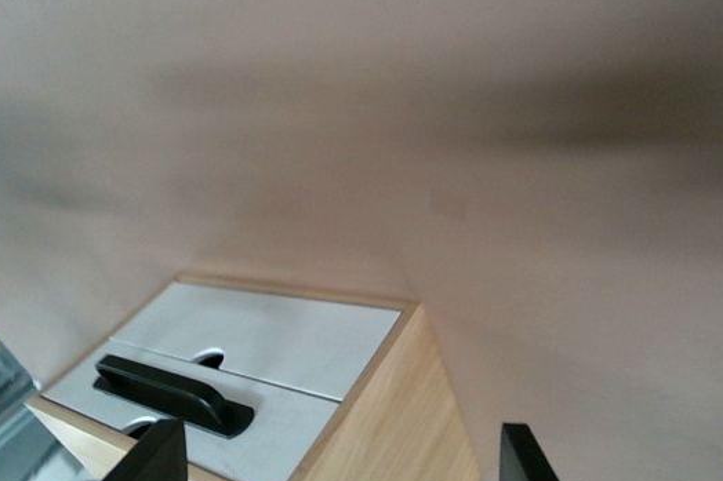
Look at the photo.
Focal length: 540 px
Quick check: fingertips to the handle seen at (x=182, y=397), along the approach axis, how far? 25.0 centimeters
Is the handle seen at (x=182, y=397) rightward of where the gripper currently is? no
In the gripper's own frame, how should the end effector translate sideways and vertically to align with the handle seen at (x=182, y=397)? 14.7 centimeters left, then 9.7 centimeters down
